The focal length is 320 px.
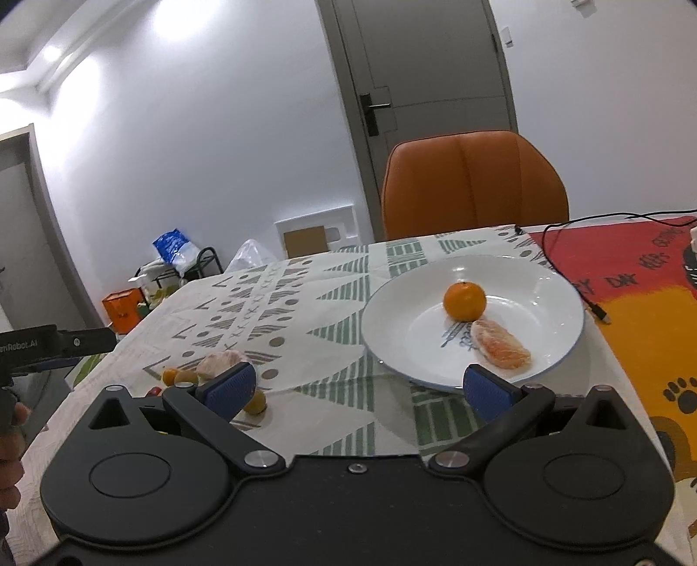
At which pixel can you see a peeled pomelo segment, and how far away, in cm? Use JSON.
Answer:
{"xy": [501, 344], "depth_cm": 24.3}

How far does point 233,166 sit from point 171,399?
74.96 inches

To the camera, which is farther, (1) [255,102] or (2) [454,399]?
(1) [255,102]

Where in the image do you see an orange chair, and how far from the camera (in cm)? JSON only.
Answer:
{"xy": [475, 183], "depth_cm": 75.8}

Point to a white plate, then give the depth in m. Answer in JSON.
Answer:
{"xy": [545, 279], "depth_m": 0.294}

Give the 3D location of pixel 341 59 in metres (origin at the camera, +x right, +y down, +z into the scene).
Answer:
(-0.084, -1.176, 1.375)

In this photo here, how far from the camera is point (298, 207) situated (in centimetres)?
178.3

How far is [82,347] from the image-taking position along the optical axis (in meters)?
0.168

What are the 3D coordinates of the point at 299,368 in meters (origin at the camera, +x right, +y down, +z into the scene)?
(-0.058, 0.080, 0.313)

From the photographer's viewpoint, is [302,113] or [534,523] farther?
[302,113]

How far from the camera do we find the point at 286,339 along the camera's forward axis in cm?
35.8

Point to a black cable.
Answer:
(597, 312)

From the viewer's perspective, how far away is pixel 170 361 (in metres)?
0.362

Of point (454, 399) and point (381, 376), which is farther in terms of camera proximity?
point (381, 376)

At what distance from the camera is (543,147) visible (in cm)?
122.0

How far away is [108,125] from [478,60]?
2.401m

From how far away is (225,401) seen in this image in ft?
0.348

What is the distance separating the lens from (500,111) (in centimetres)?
141.3

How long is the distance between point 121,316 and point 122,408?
2767mm

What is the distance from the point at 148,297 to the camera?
1.979 meters

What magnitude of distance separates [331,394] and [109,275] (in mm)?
2769
